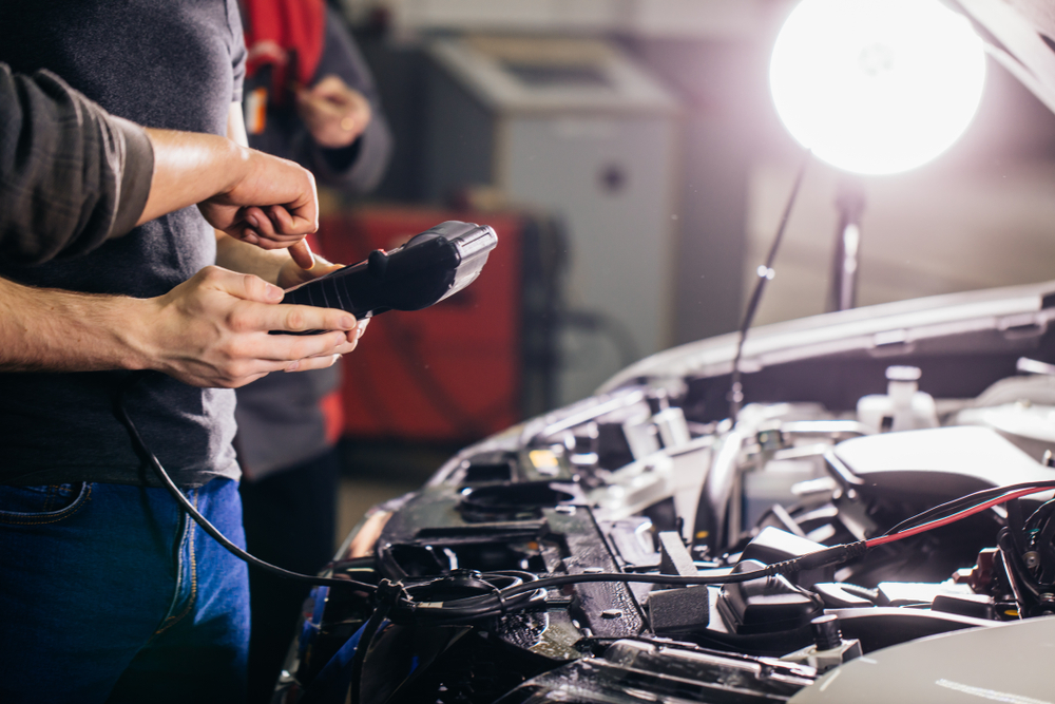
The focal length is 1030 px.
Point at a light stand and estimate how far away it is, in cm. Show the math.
Pixel: (846, 246)
Opposite edges: (841, 309), (852, 177)
Size in the image = √((852 - 841)² + (309 - 177)²) = 132 px
Physical size ≈ 22.4 cm
Depth = focal length × physical size / size in the image = 1030 × 22.4 / 132 = 174.8 cm
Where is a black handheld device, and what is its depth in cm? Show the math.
Pixel: (404, 272)
Opposite edges: (284, 302), (497, 243)
Size in the image = √((497 - 284)² + (302 - 243)²) = 221 px
Physical size ≈ 21.3 cm
Depth = focal length × physical size / size in the image = 1030 × 21.3 / 221 = 99.3 cm
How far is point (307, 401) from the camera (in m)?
1.75
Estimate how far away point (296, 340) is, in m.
0.96
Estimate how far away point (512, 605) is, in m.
0.94
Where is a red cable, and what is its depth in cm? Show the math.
Pixel: (952, 518)
Opposite edges: (867, 546), (1049, 487)
Size in the image = √((1049 - 867)² + (546 - 487)²) = 191 px
Physical size ≈ 18.8 cm
Depth = focal length × physical size / size in the image = 1030 × 18.8 / 191 = 101.4 cm
